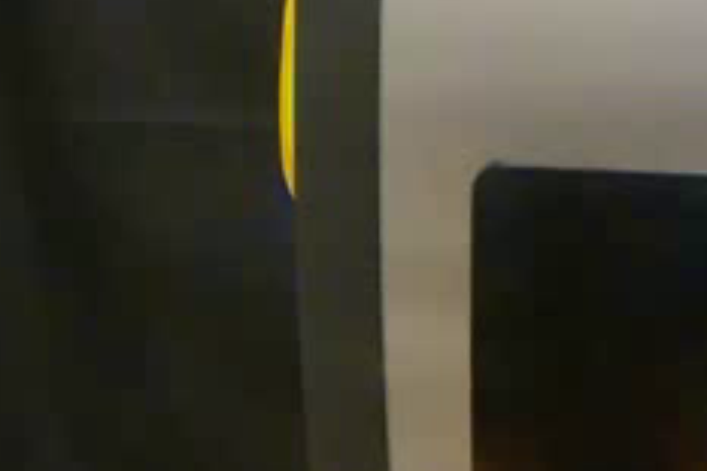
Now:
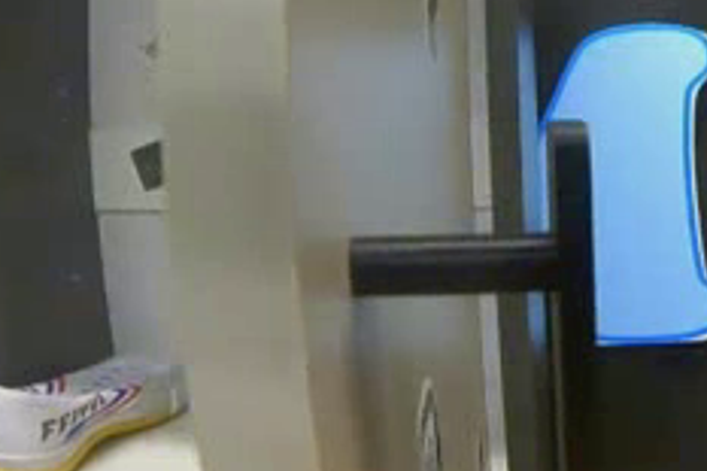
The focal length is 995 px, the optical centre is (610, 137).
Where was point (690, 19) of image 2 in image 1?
out of view
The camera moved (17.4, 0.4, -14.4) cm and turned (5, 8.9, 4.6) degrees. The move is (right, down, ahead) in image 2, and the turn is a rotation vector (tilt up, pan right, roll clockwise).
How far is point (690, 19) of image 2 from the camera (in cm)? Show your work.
Match in image 1: out of view, so can't triangulate
Depth ≈ 39.8 cm
